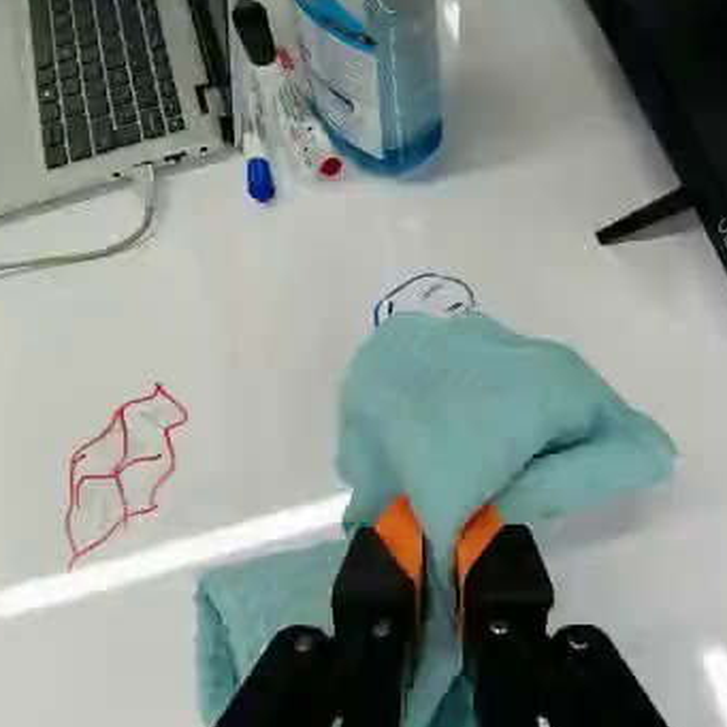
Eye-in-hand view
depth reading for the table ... 0.288 m.
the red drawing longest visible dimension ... 0.100 m.
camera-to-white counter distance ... 0.329 m.
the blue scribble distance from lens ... 0.339 m.
